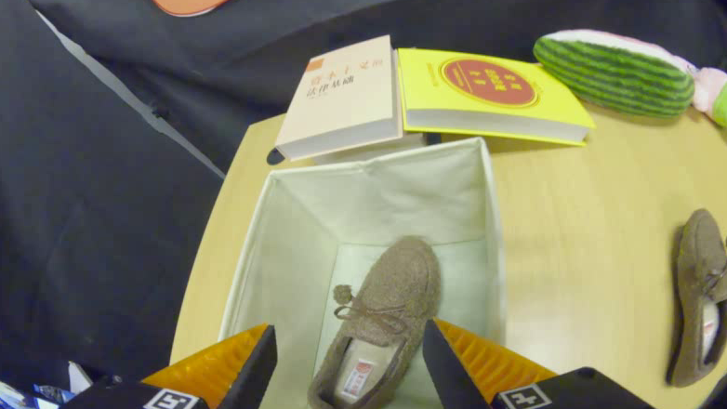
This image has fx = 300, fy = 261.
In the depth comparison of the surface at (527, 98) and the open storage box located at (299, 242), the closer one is the open storage box located at (299, 242).
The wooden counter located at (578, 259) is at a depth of 0.276 m.
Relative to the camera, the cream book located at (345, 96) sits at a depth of 0.406 m.
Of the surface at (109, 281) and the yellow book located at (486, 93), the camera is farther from the surface at (109, 281).
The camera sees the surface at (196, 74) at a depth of 0.625 m.
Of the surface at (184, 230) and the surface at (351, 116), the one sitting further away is the surface at (184, 230).
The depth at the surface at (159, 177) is 0.716 m.
